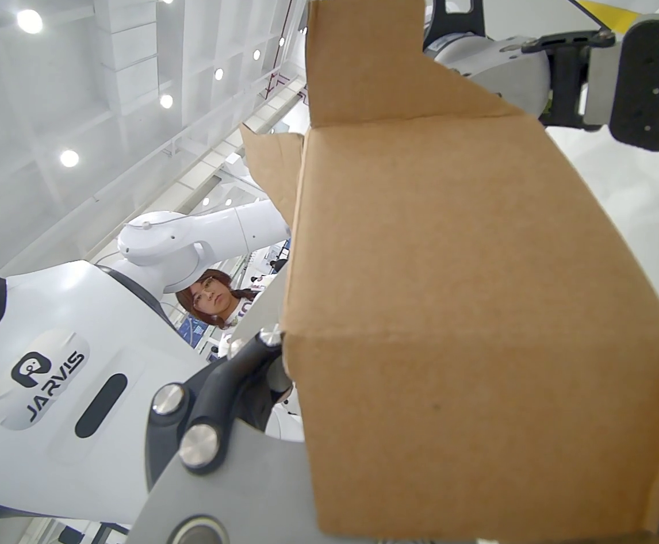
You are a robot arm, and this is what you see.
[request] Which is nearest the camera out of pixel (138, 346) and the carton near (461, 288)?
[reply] the carton near (461, 288)
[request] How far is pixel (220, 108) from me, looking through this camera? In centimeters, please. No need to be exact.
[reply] ~560 cm
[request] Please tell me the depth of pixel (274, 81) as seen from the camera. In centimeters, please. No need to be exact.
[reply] ~632 cm
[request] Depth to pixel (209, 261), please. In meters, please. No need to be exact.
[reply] ~0.50 m
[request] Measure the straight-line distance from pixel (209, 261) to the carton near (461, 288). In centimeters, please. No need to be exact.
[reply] ~51 cm
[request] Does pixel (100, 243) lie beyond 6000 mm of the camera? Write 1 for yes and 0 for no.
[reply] 0
